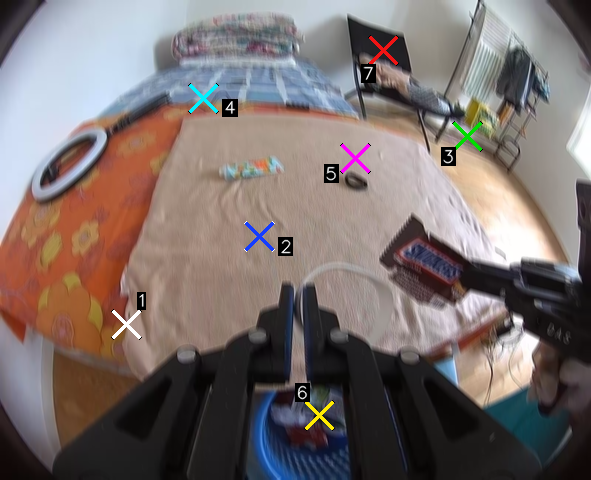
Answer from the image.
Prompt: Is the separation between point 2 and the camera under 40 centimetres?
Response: yes

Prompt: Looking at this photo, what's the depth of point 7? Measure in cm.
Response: approximately 116.5 centimetres

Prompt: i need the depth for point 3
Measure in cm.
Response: approximately 184.0 centimetres

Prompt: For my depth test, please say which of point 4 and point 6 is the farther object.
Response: point 4

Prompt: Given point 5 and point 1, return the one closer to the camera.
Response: point 1

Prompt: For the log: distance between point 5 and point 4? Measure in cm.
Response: approximately 54.1 centimetres

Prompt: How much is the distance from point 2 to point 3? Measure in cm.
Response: approximately 273.0 centimetres

